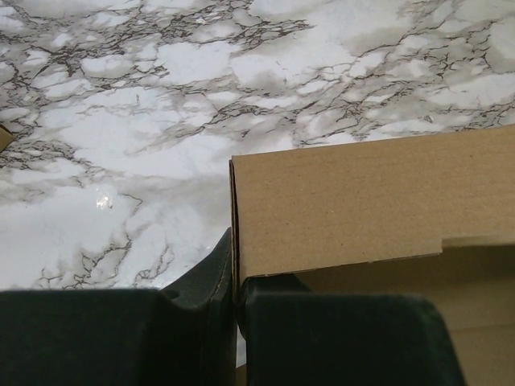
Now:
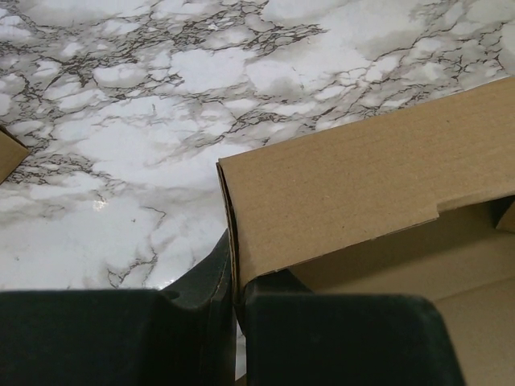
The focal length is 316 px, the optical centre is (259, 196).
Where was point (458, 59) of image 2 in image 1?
[444, 57]
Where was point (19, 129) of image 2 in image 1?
[6, 115]
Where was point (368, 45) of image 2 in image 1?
[353, 41]
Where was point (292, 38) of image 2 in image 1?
[278, 33]
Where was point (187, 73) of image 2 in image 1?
[172, 65]
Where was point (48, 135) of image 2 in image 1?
[33, 122]
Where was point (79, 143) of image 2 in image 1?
[62, 130]
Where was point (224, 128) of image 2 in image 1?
[205, 119]
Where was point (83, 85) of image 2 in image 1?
[70, 75]
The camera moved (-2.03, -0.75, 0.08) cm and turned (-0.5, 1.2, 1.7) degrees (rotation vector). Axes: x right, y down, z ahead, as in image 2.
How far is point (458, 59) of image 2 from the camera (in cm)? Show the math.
Match in image 1: (444, 57)
Lens distortion: small
Without the rotation = (444, 57) rotated by (0.5, -1.2, -1.7) degrees = (432, 50)
Shift in x = 432 - 458 = -26 px
Pixels from centre = 432 - 259 = 173 px
Depth = (focal length × move right - pixels from centre × move ahead) / shift = (316 × (-2.03) - 173 × 0.08) / (-26) = (-641.48 - 13.84) / (-26) = -655.32 / (-26) = 25.2 cm
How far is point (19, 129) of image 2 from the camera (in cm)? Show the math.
Match in image 1: (6, 115)
Lens distortion: small
Without the rotation = (6, 115) rotated by (0.5, -1.2, -1.7) degrees = (-8, 118)
Shift in x = -8 - 19 = -27 px
Pixels from centre = -8 - 259 = -267 px
Depth = (focal length × move right - pixels from centre × move ahead) / shift = (316 × (-2.03) - (-267) × 0.08) / (-27) = (-641.48 - (-21.36)) / (-27) = -620.12 / (-27) = 23.0 cm
